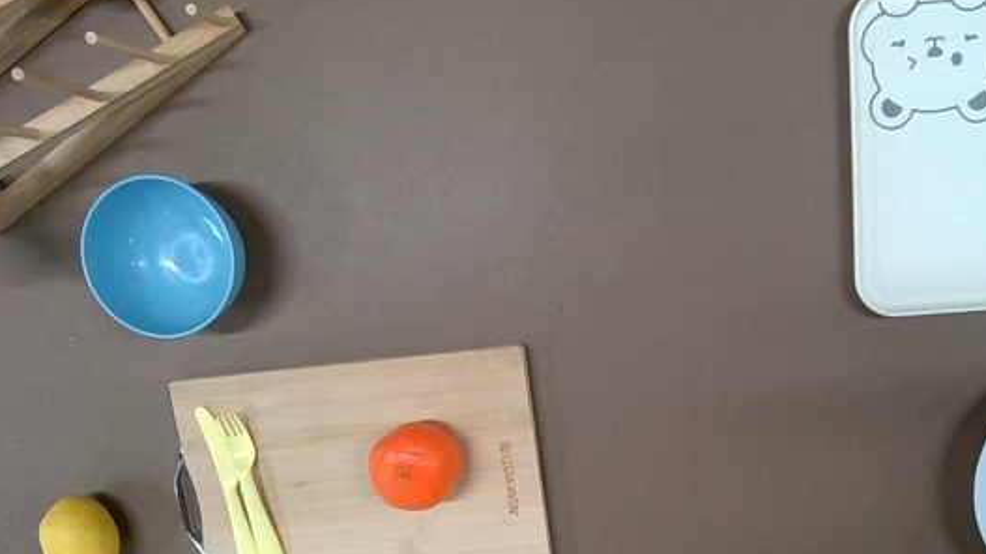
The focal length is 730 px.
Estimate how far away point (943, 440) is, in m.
0.636
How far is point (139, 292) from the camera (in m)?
0.629
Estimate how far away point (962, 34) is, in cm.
57.8
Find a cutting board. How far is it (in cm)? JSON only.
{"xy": [478, 551], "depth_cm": 66.6}
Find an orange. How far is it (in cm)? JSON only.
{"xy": [416, 463], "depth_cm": 59.3}
